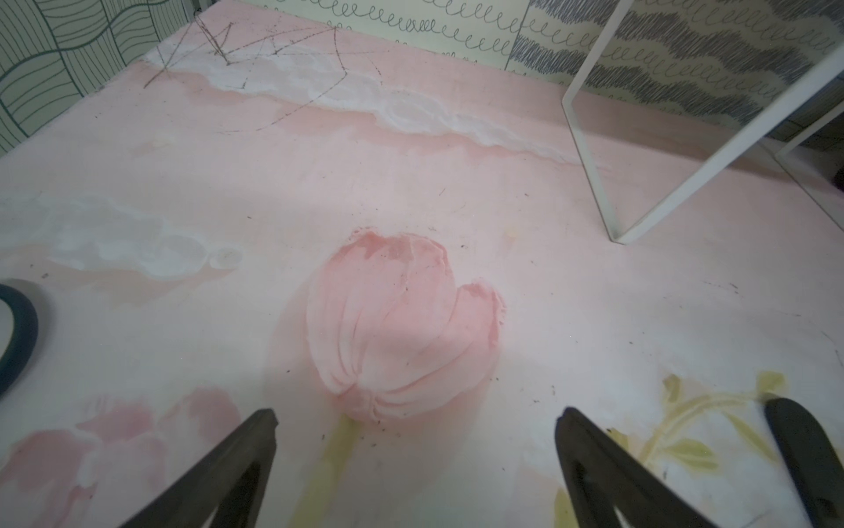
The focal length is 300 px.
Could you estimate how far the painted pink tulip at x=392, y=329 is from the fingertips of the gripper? 65 millimeters.
